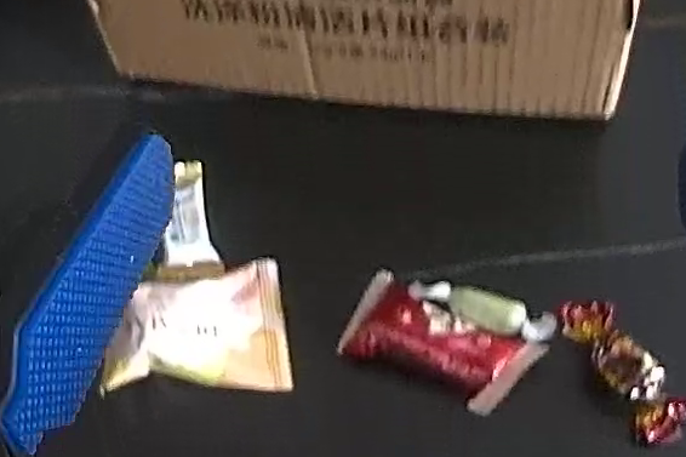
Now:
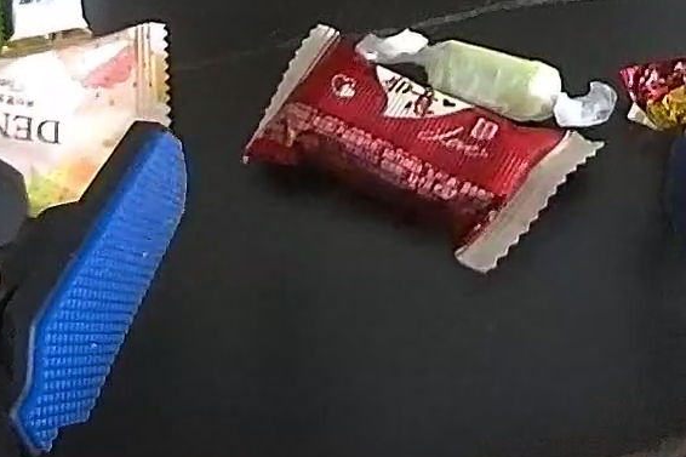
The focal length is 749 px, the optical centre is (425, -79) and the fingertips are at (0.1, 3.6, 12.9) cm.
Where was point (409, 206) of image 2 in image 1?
[440, 379]
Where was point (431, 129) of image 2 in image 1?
[454, 339]
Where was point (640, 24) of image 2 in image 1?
[572, 278]
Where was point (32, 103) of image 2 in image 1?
[199, 314]
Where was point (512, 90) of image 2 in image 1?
[499, 317]
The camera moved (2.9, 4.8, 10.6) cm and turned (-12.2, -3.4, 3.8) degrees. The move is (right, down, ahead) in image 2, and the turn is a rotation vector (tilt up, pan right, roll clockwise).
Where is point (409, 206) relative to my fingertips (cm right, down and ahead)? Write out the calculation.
In image 1: (440, 379)
Lens distortion: too large to triangulate
Depth by eye ≈ 13.1 cm
Right of the camera ≈ -0.3 cm
Down from the camera ≈ 5.3 cm
Offset = (right, down, depth) − fingertips = (-0.3, 5.3, 13.1) − (0.1, 3.6, 12.9) = (-0.4, 1.7, 0.2) cm
Would closing now pinch that exact spot? maybe
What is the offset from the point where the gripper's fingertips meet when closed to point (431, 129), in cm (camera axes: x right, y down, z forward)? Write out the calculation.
In image 1: (454, 339)
Lens distortion: too large to triangulate
Depth by eye ≈ 13.2 cm
Right of the camera = (x − centre x) × depth / focal length = (431 − 425) × 13.2 / 749 = 0.1 cm
Down from the camera = (y − centre y) × depth / focal length = (129 − (-79)) × 13.2 / 749 = 3.7 cm
Offset = (right, down, depth) − fingertips = (0.1, 3.7, 13.2) − (0.1, 3.6, 12.9) = (0.0, 0.1, 0.3) cm
Would closing now pinch that exact spot? yes
